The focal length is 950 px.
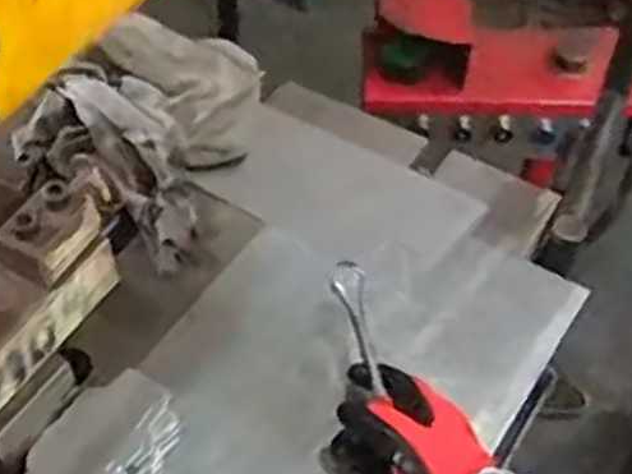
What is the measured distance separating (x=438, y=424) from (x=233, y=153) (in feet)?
1.139

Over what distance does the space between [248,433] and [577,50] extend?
2.950 ft

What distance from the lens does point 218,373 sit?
74.1 cm

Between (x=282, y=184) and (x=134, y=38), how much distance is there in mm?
204

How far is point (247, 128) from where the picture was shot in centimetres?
89.0

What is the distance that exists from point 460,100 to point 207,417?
749mm

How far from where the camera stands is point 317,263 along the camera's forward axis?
81.8 cm

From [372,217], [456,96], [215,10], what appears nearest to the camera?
[372,217]

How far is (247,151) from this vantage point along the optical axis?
87.2 cm

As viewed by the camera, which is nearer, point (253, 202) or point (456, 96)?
point (253, 202)

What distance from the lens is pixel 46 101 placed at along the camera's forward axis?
0.863 m

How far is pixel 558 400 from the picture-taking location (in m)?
1.950

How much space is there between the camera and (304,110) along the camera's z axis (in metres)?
0.932

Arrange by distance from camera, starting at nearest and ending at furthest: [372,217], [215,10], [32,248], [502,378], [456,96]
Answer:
[32,248] → [502,378] → [372,217] → [456,96] → [215,10]

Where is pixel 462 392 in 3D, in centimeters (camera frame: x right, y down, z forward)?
(11.1, 11.8, 73.1)

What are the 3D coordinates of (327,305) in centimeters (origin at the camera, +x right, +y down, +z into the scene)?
(0.9, 5.6, 77.3)

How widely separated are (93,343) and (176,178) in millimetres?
170

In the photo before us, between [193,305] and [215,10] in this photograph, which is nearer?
[193,305]

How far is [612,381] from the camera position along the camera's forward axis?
218.1 cm

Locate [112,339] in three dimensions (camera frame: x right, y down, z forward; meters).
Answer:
(-0.162, 0.081, 0.750)

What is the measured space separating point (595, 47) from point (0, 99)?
118.8cm

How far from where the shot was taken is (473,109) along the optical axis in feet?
4.389

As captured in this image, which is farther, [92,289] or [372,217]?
[372,217]
